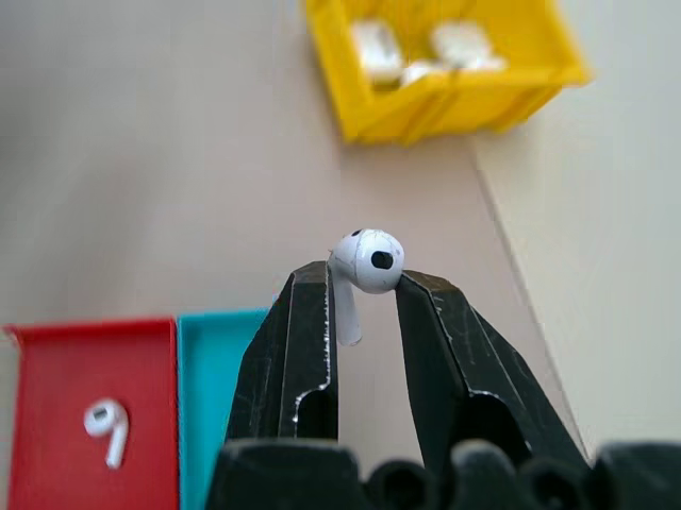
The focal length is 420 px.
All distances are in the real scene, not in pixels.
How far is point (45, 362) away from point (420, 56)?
1.094ft

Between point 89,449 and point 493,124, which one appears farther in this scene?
point 493,124

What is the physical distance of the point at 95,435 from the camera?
19.7 cm

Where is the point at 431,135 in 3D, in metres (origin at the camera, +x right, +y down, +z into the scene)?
(0.074, -0.092, 0.325)

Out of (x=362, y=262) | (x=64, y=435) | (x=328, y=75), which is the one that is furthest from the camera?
(x=328, y=75)

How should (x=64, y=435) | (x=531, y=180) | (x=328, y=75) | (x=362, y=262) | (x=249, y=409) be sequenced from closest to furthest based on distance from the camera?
(x=249, y=409) < (x=362, y=262) < (x=64, y=435) < (x=328, y=75) < (x=531, y=180)

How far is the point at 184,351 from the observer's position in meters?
0.204

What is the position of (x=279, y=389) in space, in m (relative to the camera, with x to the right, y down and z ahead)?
(-0.008, 0.019, 0.060)

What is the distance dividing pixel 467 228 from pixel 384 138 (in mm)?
90

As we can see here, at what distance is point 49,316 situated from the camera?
21.2 centimetres

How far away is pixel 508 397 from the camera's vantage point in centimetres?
6.0

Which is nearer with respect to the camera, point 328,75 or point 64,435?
point 64,435

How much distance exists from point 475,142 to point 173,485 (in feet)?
1.013

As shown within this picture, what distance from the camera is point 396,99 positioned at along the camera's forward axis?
25.0 centimetres

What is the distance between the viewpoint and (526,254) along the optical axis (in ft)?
1.049

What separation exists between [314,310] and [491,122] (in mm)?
298

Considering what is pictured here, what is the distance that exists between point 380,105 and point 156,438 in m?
0.221

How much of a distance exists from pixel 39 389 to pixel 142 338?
0.050 meters

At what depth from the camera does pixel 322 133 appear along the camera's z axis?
0.295 m

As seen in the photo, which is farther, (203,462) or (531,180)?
(531,180)

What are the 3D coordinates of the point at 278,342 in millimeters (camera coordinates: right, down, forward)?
(-9, 14, 66)

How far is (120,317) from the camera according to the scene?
0.221 metres

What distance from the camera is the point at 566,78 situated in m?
0.288
